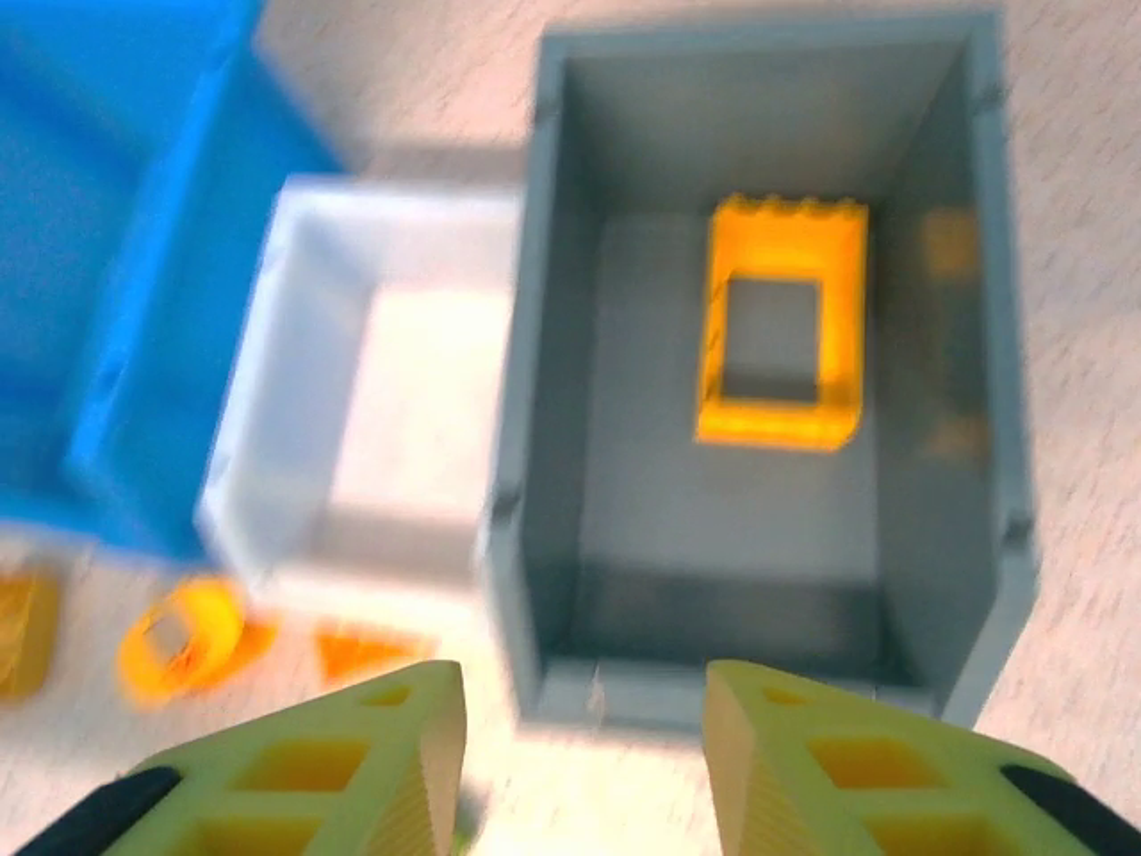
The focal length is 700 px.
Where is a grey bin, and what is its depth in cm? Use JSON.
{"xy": [557, 357], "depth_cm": 25.4}
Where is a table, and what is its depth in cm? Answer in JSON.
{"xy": [1091, 268], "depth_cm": 31.3}
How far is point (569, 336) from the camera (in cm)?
27.6
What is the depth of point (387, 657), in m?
0.302
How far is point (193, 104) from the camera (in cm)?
26.8
